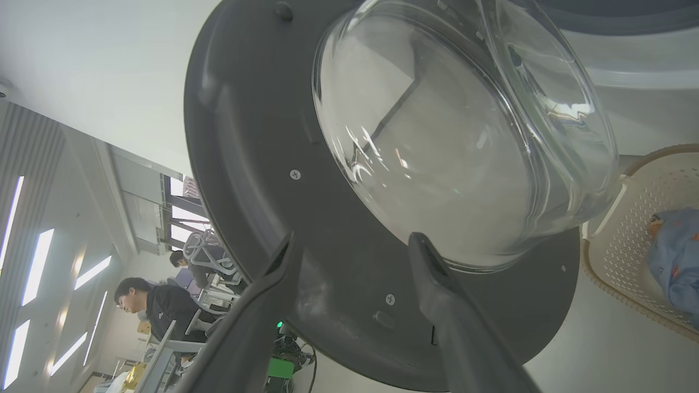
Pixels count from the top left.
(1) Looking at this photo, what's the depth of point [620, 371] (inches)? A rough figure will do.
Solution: 15
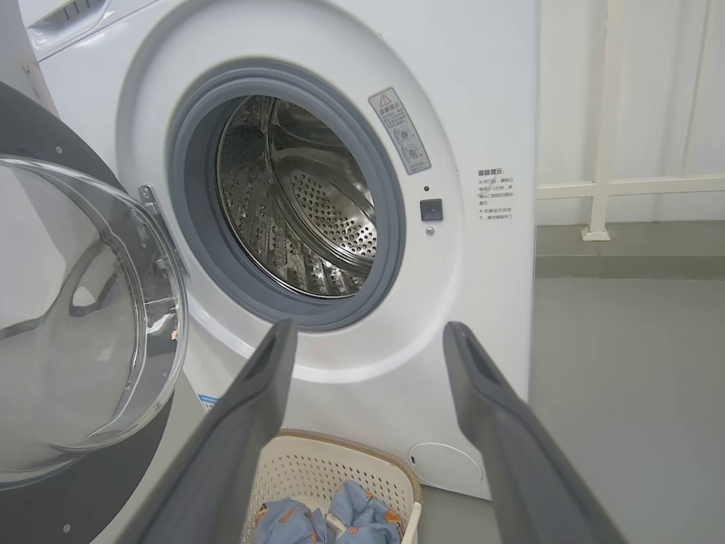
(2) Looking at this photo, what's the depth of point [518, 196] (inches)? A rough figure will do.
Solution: 13
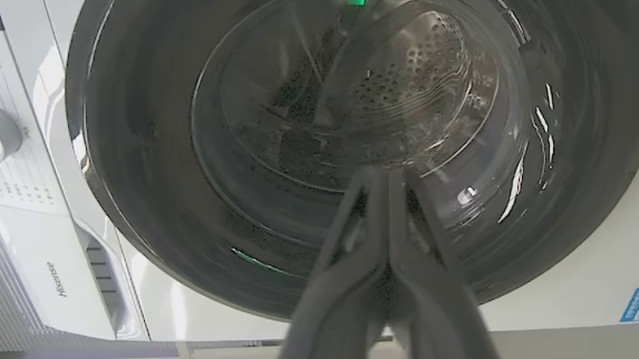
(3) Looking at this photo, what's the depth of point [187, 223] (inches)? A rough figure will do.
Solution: 21
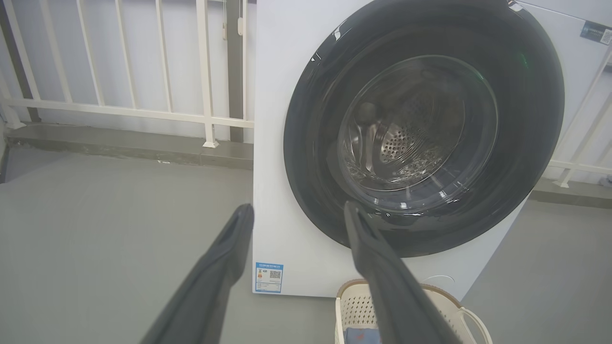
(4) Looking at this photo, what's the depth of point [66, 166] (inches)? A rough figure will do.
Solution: 40
